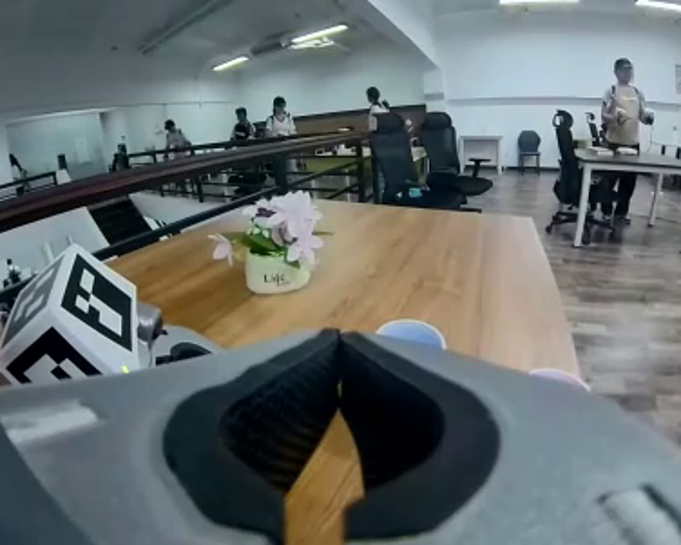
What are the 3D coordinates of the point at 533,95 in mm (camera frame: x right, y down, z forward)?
(3638, -3019, 3683)

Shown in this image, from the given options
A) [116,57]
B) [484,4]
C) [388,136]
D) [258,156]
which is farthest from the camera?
[116,57]

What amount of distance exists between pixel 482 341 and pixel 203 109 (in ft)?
23.515

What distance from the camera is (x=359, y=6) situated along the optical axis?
1.700 metres

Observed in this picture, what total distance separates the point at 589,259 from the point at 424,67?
4485 millimetres

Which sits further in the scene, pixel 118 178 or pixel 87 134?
pixel 87 134

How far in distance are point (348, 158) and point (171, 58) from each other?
225.48 inches

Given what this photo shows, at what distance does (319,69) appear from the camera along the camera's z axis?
15.923 feet

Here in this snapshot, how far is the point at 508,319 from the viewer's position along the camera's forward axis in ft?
1.339

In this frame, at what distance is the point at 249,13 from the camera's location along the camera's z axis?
3.284 metres

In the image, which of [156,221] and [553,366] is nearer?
[553,366]

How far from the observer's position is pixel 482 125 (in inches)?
174.17

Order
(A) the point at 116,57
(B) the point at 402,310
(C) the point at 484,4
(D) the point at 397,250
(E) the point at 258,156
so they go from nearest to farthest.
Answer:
1. (B) the point at 402,310
2. (D) the point at 397,250
3. (E) the point at 258,156
4. (C) the point at 484,4
5. (A) the point at 116,57

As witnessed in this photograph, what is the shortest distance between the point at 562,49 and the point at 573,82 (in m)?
0.632

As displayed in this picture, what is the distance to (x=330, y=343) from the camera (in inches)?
4.14

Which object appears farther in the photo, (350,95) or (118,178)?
(350,95)

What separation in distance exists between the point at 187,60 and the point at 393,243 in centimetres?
718.0

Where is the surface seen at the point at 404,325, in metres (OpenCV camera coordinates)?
(0.074, 0.062, 0.321)

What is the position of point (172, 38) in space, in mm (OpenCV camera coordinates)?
(-3495, -4473, 3640)

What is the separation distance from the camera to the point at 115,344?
0.135 m

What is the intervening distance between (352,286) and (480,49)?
5.709 meters

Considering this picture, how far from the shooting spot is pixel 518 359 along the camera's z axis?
34.1 cm

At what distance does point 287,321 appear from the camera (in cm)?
45.6
